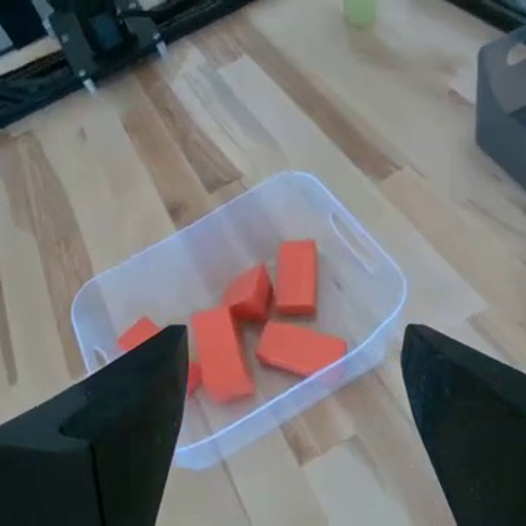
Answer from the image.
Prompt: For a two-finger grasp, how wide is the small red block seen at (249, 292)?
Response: 3.3 cm or so.

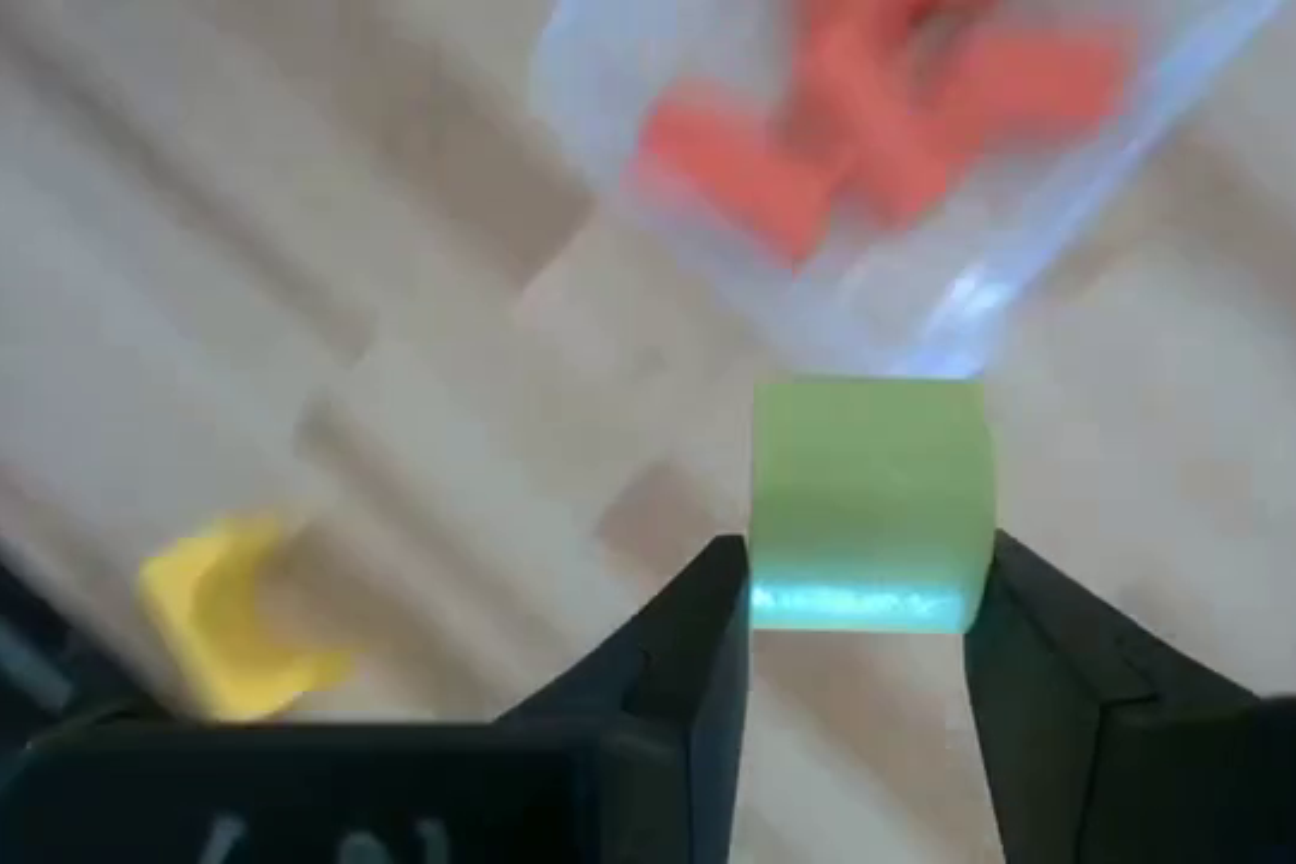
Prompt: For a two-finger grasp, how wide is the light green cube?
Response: 2.8 cm or so.

